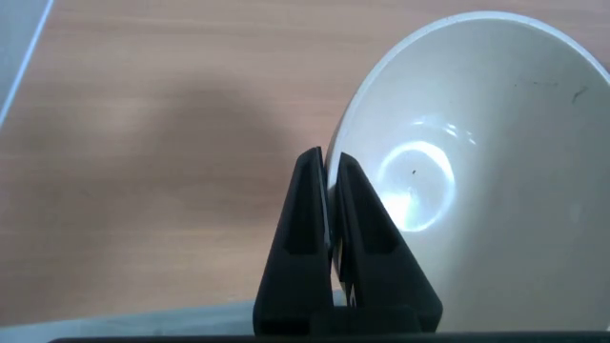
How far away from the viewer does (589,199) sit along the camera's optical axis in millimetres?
145

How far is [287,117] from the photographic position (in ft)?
1.198

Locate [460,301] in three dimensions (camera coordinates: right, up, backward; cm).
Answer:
(8.0, -6.5, -15.9)

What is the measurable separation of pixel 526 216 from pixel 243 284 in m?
0.242

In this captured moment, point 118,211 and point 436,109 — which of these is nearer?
point 436,109

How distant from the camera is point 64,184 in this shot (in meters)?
0.289

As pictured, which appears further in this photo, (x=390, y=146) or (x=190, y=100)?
(x=190, y=100)

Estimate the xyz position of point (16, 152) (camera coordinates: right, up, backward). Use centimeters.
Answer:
(-26.3, 2.0, -28.1)

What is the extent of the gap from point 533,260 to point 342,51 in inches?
11.83

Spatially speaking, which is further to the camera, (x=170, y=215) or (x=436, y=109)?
(x=170, y=215)

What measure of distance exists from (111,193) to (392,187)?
0.878 ft

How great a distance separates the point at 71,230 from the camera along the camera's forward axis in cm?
27.9

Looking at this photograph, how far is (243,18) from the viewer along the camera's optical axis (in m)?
0.356

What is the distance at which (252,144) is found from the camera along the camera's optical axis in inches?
13.62

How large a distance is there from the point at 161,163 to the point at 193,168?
0.032 metres

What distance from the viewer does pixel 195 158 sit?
32.6 cm

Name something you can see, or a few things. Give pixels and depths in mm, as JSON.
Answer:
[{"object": "bowl", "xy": [477, 142], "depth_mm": 165}]

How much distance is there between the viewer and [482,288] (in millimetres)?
159
